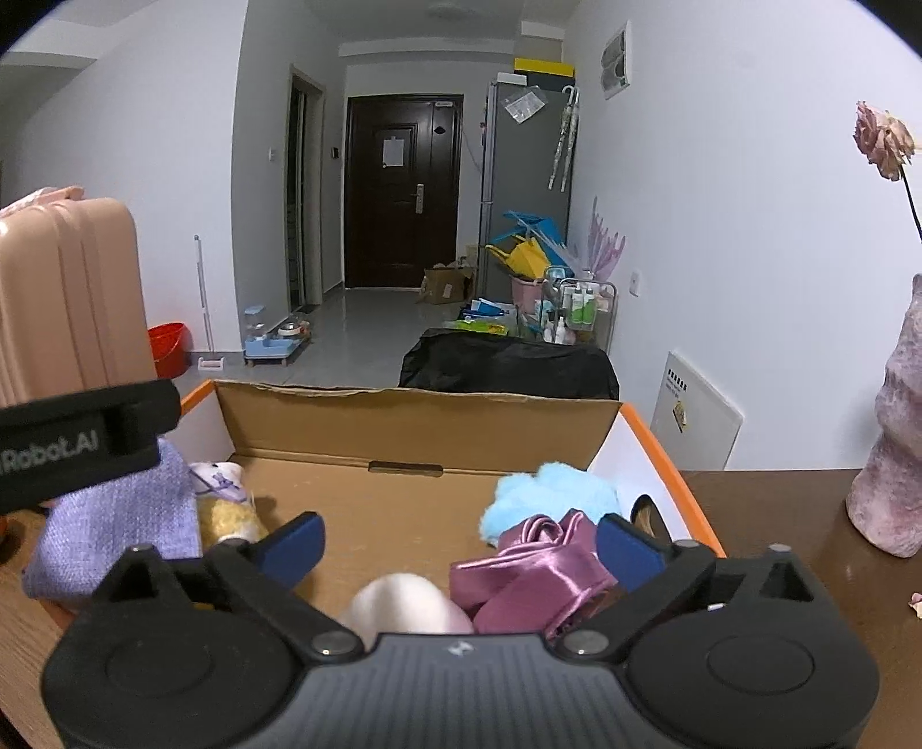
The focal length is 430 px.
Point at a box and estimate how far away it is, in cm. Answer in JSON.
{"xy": [443, 284], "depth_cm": 377.4}
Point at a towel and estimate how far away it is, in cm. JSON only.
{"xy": [558, 487], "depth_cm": 26.1}
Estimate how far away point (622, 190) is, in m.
1.54
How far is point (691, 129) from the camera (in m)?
0.92
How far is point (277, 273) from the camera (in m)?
2.82
